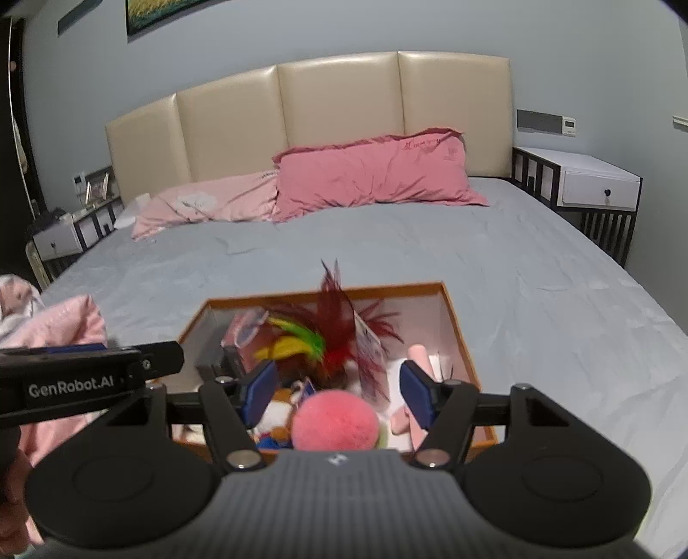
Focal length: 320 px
Give an estimate of the distance between pixel column 348, row 151 and pixel column 433, row 162. In inches, please. Answer: 12.3 inches
Give an estimate of the distance between pixel column 275, row 539 and pixel column 120, row 103. In inches, please. Answer: 72.5 inches
Give an estimate of the distance between pixel column 406, row 68 and pixel column 575, row 330. In inches, please. Answer: 42.9 inches
